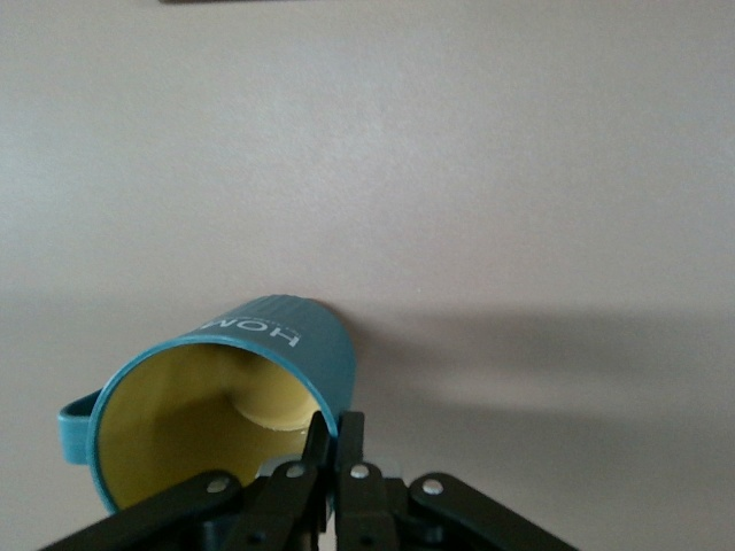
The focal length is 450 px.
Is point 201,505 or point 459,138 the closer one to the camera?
point 201,505

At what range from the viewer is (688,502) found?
22.0 cm

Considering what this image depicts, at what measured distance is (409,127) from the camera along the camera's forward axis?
227 millimetres

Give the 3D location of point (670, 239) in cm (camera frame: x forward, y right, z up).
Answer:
(21.1, 14.4, 1.8)

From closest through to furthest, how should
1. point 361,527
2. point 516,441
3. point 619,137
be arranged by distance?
point 361,527, point 619,137, point 516,441

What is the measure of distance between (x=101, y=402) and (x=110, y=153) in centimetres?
17.0

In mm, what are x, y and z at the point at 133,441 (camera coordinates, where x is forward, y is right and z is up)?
(169, -91, -63)

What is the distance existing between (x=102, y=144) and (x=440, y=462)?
0.866 ft

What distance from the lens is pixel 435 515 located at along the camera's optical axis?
10.1 cm

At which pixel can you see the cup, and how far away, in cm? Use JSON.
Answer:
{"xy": [219, 396], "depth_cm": 22.4}

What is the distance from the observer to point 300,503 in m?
0.11

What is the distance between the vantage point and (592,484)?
227 mm

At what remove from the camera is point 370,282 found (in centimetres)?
23.8

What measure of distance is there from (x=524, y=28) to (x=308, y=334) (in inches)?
7.04

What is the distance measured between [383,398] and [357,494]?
135 mm

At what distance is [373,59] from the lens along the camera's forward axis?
0.23 m

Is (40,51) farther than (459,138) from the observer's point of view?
Yes

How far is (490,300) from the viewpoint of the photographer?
228 millimetres
